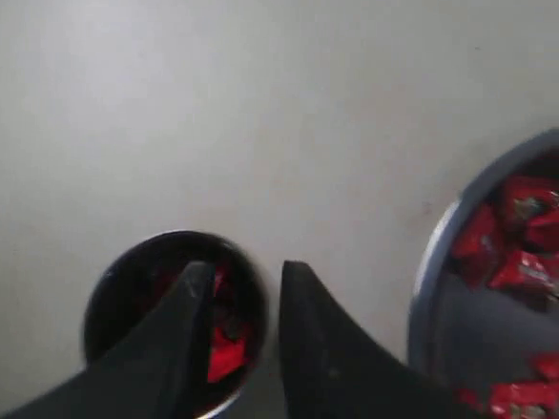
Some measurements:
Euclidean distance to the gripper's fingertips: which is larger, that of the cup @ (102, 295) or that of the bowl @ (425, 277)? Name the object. the bowl
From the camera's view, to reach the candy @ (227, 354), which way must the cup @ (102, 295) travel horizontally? right
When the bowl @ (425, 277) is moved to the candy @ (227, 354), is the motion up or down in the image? down
